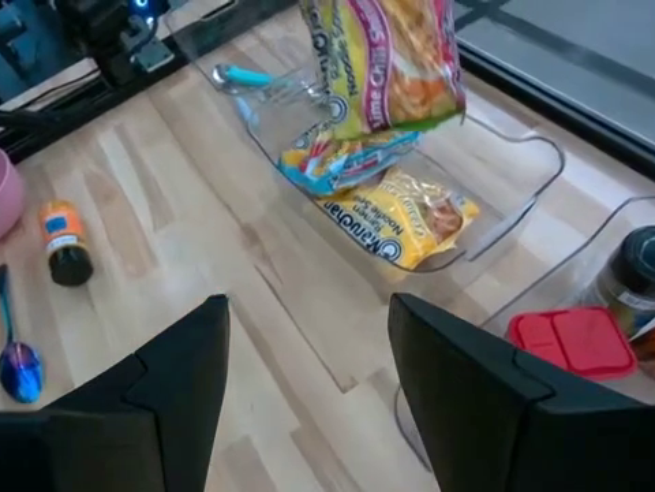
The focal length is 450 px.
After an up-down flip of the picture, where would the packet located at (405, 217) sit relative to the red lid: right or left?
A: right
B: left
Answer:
B
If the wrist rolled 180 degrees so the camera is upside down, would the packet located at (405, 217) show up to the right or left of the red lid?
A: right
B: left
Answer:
A
